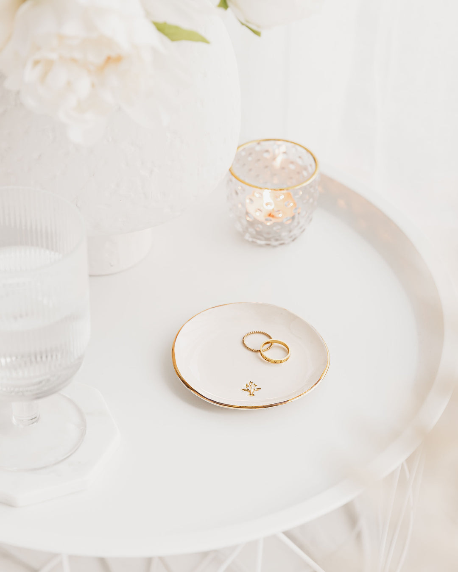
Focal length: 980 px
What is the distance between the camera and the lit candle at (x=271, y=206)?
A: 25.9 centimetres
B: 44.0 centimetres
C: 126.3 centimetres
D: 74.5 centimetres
D
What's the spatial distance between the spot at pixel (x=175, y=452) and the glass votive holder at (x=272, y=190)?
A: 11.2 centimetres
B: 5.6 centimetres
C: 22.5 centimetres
C
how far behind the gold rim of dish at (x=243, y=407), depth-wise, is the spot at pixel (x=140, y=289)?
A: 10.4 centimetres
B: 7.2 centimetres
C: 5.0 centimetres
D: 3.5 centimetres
A
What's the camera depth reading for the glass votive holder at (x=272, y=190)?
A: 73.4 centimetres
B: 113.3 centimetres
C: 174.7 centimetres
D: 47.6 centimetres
A
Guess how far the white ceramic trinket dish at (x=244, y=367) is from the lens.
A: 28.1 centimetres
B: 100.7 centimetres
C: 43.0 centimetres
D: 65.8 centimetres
D
